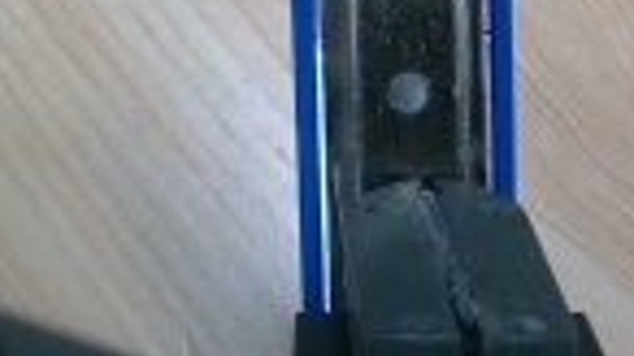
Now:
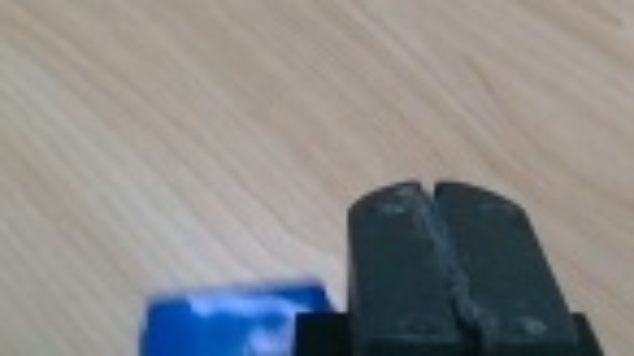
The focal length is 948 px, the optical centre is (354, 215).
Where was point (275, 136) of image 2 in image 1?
out of view
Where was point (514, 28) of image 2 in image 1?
out of view
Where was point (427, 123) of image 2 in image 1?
out of view
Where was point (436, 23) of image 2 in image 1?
out of view
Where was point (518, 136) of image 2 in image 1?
out of view
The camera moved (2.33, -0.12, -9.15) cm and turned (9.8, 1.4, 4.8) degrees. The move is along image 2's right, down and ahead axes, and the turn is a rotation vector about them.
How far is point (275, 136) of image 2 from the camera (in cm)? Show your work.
In image 1: out of view, so can't triangulate
Depth ~ 32.0 cm
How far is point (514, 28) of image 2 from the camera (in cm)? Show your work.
In image 1: out of view, so can't triangulate
Depth ~ 35.4 cm
